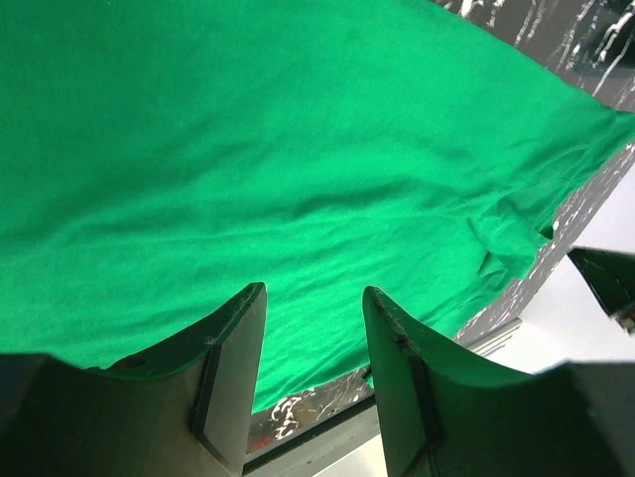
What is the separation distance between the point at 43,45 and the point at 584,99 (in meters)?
0.401

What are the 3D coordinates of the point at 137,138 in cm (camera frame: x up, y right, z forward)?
(3.8, -6.6, 14.1)

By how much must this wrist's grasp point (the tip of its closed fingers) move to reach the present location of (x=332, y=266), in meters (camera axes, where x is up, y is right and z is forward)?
(0.002, 0.011, 0.118)

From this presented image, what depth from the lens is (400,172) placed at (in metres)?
0.245

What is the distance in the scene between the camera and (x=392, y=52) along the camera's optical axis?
0.616 ft

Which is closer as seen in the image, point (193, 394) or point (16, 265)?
point (193, 394)

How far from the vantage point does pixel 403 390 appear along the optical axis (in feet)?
0.277

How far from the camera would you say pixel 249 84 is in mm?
155

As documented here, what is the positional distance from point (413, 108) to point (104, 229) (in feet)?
0.558

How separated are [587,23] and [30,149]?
0.366 metres

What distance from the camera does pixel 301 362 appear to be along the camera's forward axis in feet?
1.061

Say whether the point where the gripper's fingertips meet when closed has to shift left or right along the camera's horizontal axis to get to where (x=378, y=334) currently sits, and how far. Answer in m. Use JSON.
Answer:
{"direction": "right", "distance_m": 0.020}

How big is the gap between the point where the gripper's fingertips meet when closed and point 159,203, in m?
0.074

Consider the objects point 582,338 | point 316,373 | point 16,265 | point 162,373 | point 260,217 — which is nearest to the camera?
point 162,373

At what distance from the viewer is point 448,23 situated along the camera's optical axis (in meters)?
0.199

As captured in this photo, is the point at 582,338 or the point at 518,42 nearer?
the point at 518,42

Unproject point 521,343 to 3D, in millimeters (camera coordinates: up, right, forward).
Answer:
(-229, 460, 871)

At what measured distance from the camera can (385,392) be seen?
0.107m

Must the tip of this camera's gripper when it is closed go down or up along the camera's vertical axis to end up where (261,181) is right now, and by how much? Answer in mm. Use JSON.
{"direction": "up", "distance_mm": 48}

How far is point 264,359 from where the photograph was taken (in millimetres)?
286

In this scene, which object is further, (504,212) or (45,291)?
(504,212)

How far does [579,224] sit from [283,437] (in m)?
0.585

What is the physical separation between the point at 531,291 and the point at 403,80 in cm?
65.4

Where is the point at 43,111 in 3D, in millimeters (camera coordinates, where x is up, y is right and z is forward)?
(41, -86, 119)

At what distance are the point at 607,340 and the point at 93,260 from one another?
0.895m

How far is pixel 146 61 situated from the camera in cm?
12.8

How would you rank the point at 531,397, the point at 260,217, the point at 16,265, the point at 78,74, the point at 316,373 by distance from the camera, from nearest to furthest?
the point at 531,397
the point at 78,74
the point at 16,265
the point at 260,217
the point at 316,373
